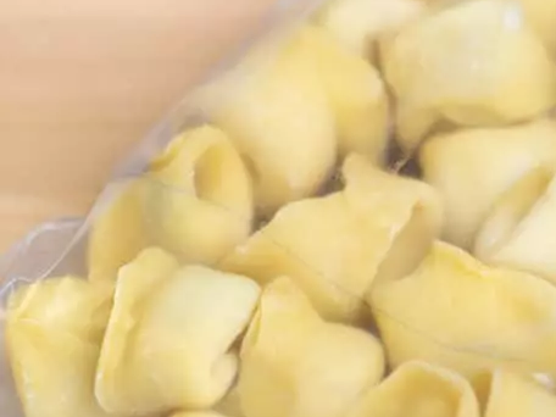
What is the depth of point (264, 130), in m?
0.43
